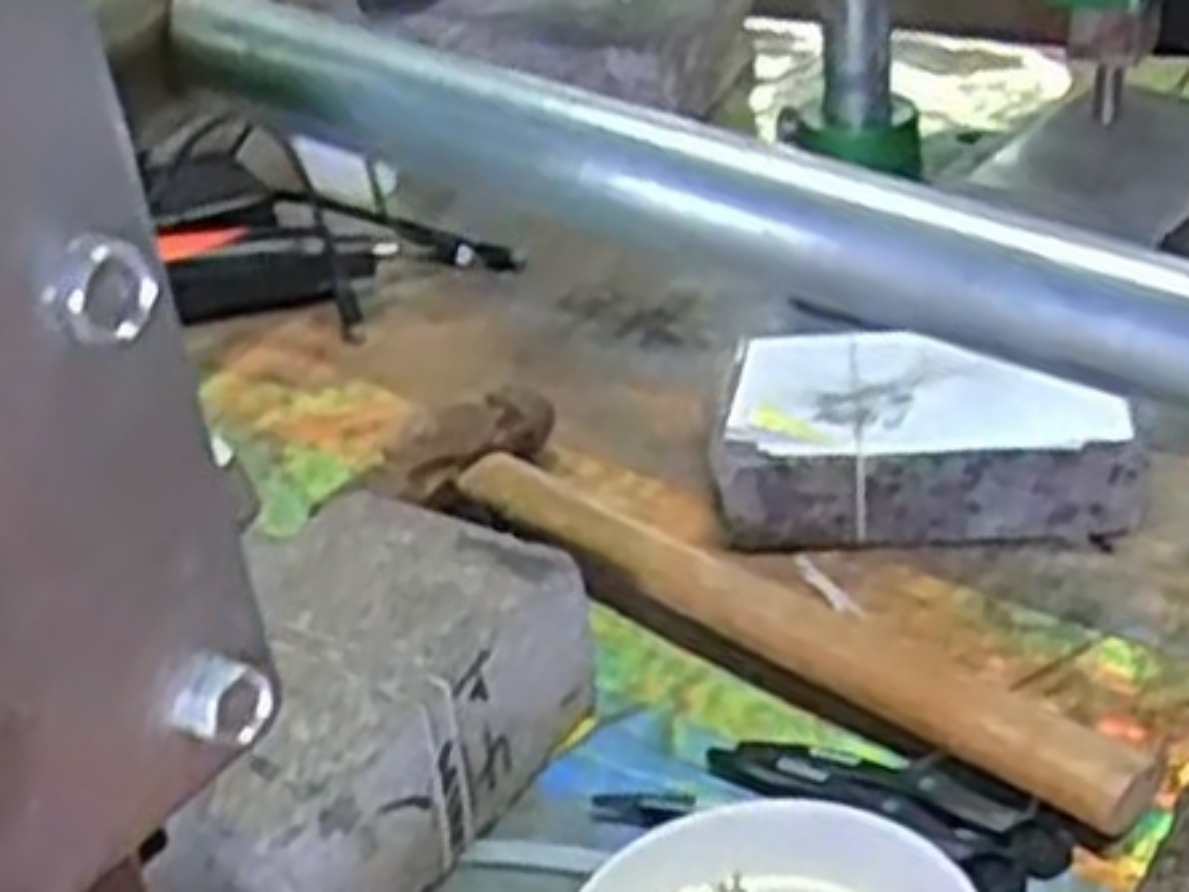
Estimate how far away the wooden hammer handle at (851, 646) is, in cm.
64.2
